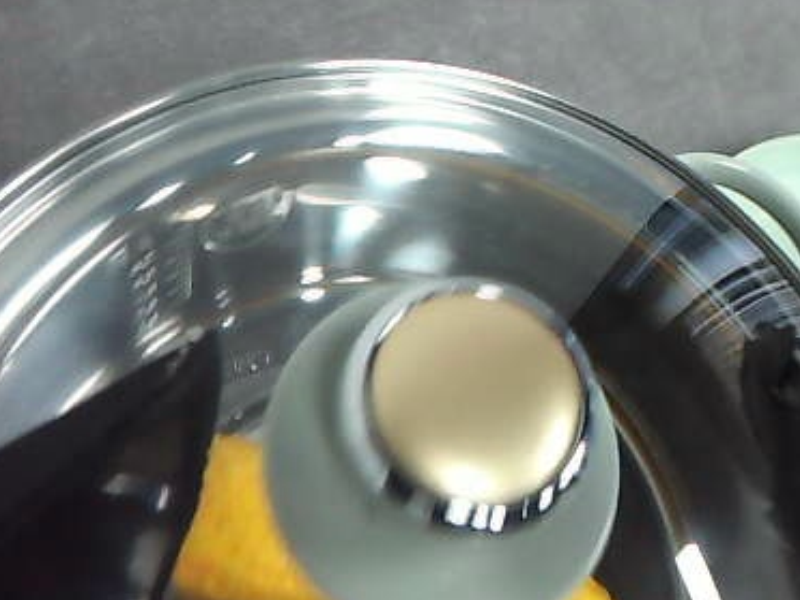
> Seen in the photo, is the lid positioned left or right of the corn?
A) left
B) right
B
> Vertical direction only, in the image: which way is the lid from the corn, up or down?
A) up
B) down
A
